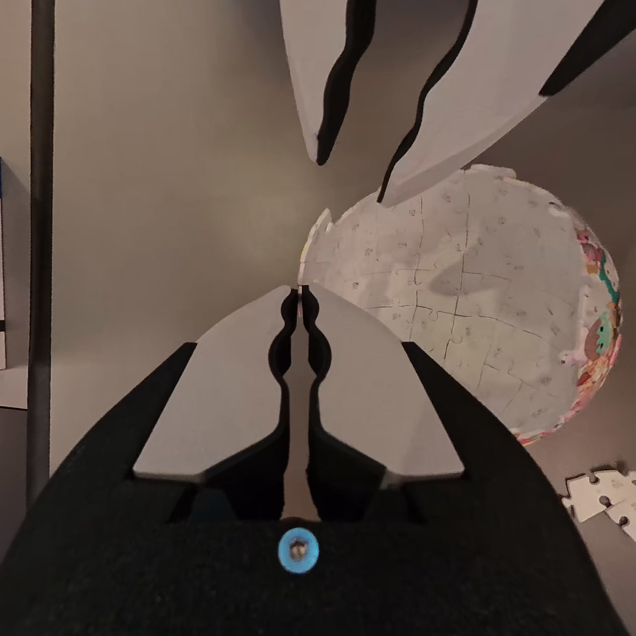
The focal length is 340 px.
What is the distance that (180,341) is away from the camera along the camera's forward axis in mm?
268

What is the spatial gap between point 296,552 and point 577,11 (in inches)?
4.36

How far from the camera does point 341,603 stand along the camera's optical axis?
0.045 metres

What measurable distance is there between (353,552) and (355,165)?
0.239m

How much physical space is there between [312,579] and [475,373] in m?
0.132

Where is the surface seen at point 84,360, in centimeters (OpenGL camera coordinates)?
(-20.0, -3.6, -28.3)

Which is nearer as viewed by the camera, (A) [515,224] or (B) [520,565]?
(B) [520,565]

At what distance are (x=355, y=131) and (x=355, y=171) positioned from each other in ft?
0.090

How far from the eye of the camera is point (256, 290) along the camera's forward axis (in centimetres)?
25.6

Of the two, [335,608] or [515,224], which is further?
[515,224]

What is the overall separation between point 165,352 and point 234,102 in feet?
0.662

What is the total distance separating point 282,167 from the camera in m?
0.249

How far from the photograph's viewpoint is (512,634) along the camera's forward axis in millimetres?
43

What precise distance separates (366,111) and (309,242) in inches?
6.17

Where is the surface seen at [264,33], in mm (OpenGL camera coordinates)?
(-40, 212, -248)

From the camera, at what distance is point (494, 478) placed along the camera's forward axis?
0.064m

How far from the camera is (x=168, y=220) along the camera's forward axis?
0.872 ft

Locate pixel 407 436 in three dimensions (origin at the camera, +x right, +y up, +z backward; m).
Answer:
(0.018, -0.024, -0.071)

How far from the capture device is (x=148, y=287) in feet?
0.888

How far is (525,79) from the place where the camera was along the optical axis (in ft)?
0.257
